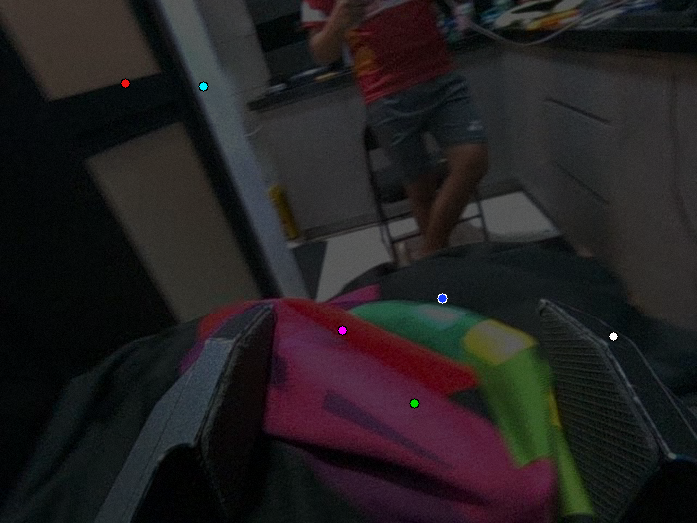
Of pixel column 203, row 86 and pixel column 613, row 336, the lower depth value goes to pixel column 613, row 336.
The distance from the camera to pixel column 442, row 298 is 15 centimetres.
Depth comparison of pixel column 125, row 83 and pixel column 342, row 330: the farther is pixel column 125, row 83.
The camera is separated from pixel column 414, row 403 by 10 centimetres.
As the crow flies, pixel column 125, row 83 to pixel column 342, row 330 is 83 centimetres.
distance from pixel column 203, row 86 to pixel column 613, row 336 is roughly 99 centimetres
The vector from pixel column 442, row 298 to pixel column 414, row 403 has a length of 6 centimetres.
